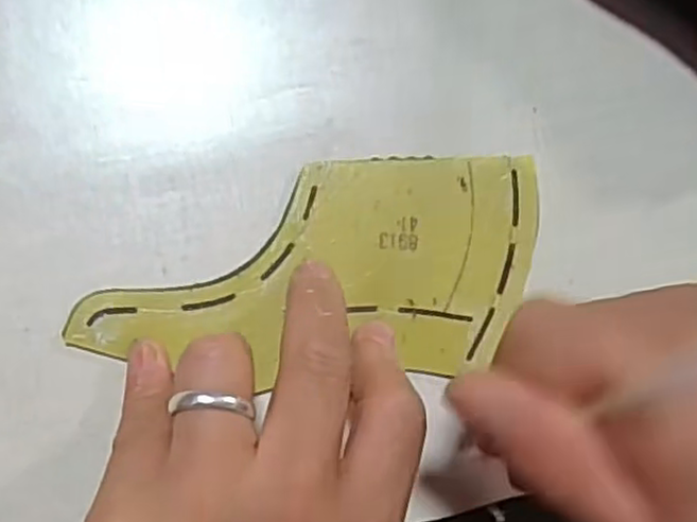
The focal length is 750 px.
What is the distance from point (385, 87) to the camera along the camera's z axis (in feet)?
0.83

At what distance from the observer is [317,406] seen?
188 millimetres

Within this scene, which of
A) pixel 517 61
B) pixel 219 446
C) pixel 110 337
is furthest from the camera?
pixel 517 61

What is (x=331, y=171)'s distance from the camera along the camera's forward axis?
0.25 m

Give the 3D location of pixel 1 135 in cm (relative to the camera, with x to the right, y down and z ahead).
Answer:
(-10.8, -3.9, 23.4)

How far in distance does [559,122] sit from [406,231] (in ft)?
0.21

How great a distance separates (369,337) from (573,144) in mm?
98

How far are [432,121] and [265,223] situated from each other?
6.5 centimetres

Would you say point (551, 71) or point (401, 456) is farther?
point (551, 71)

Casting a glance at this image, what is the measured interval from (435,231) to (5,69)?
0.477 ft

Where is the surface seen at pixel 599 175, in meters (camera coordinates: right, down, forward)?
(0.086, -0.029, 0.266)

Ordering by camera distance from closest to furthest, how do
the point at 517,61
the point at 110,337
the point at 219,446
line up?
the point at 219,446
the point at 110,337
the point at 517,61

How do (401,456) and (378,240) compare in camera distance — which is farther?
(378,240)

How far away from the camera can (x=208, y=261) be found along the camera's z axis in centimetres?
24.0

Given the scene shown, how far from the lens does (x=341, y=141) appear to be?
249 mm

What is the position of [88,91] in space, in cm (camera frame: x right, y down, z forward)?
(-8.3, -5.3, 24.0)

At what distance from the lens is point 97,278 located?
0.767 ft

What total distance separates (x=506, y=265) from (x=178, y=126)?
0.12m

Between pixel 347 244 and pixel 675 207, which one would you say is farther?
pixel 675 207

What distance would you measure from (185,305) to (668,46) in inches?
7.34

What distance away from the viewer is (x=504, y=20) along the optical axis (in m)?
0.26

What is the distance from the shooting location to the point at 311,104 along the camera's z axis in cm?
24.8

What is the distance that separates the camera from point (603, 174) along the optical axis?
0.27m
